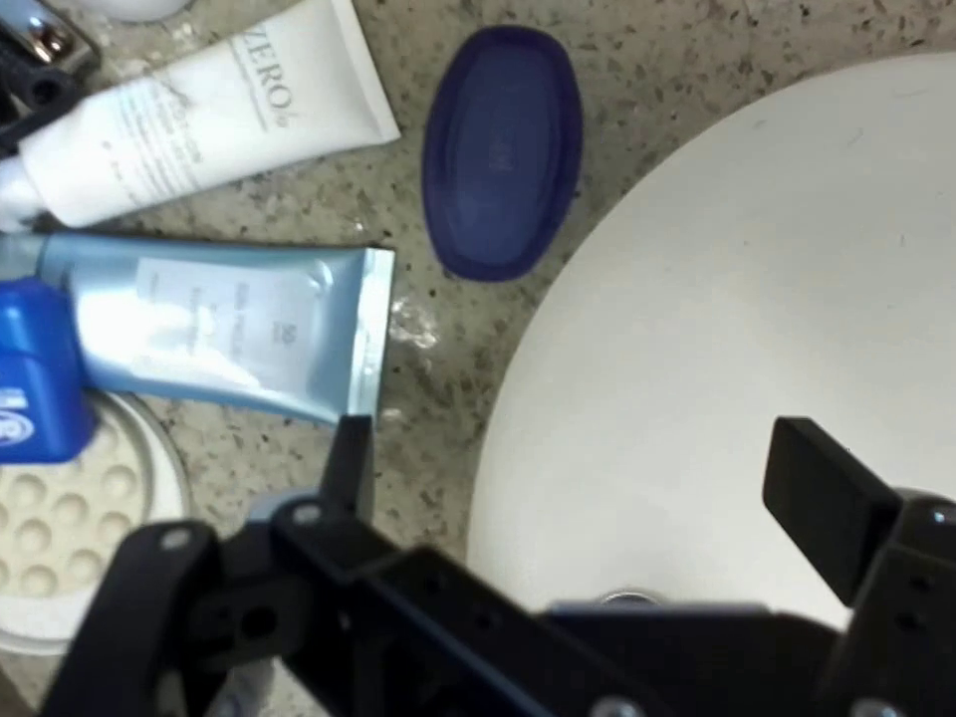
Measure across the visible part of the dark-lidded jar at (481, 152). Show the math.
Real size ≈ 3.5 cm
Opposite edges: (422, 151), (582, 156)
Size in the image = sqrt((582 - 422)^2 + (156 - 151)^2) = 160 px
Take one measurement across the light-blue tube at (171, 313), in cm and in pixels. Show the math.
Real size ≈ 4.5 cm
Opposite edges: (167, 397), (176, 240)
Size in the image = sqrt((176 - 167)^2 + (397 - 240)^2) = 157 px
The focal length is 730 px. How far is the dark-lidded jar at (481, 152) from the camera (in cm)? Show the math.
Depth = focal length * real size / size in the image = 730 * 3.5 / 160 = 16.0 cm
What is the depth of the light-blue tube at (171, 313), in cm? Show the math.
Depth = focal length * real size / size in the image = 730 * 4.5 / 157 = 20.9 cm
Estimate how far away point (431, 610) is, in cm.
8.7
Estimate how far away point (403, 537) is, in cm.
22.7
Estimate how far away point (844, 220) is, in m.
0.218
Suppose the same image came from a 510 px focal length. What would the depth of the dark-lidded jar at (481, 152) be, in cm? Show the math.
Depth = focal length * real size / size in the image = 510 * 3.5 / 160 = 11.2 cm
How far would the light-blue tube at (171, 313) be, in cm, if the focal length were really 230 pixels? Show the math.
Depth = focal length * real size / size in the image = 230 * 4.5 / 157 = 6.6 cm
